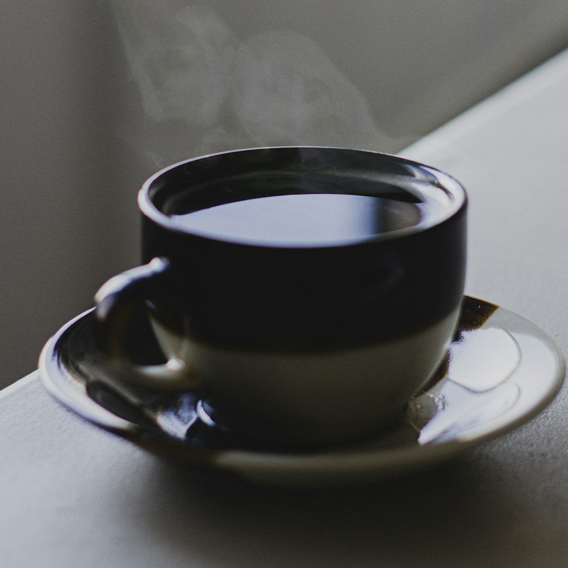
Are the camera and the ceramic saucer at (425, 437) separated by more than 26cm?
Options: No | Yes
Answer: Yes
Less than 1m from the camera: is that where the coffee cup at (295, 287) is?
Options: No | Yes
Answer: Yes
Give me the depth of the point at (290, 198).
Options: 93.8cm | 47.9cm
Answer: 47.9cm
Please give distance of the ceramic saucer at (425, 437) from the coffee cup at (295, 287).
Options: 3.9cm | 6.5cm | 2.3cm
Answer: 6.5cm
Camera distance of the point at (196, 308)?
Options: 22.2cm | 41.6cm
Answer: 41.6cm
